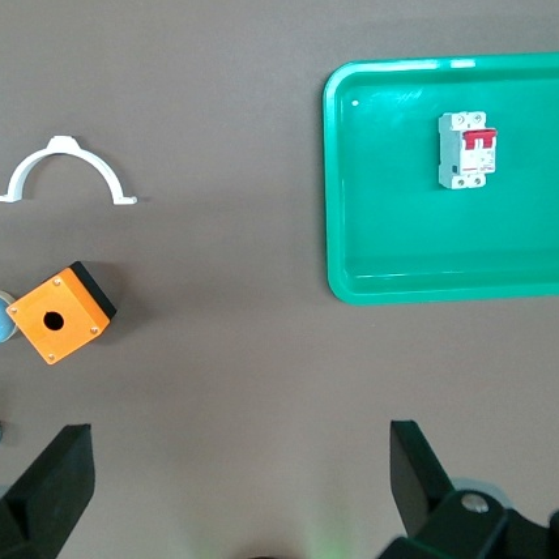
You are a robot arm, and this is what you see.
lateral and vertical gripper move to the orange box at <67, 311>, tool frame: 0.20 m to the left, then 0.05 m down
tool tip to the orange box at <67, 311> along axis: 0.36 m
